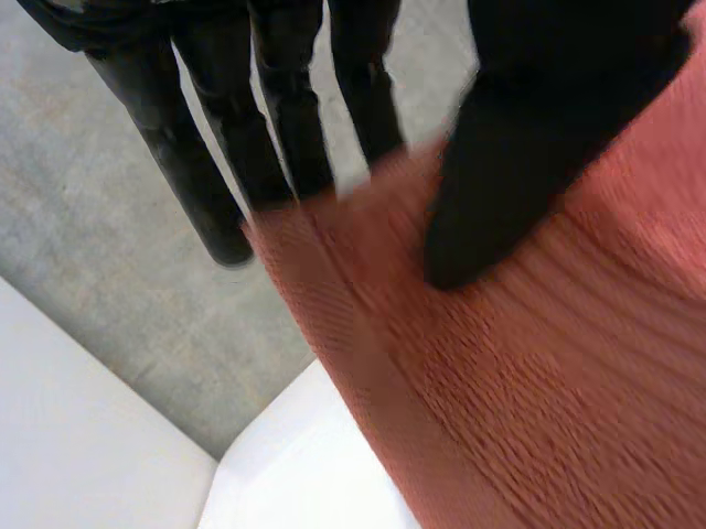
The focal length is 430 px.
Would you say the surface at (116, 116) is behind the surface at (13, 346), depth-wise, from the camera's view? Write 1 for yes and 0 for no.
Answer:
1
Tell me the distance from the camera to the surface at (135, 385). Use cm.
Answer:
52.0 cm.
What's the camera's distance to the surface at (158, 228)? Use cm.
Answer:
50.1 cm.
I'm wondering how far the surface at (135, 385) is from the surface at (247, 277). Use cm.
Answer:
18.9 cm.
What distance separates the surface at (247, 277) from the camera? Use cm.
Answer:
52.1 cm.
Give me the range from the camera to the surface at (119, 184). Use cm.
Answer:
49.0 cm.
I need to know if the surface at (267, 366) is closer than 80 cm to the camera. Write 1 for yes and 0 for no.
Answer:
1
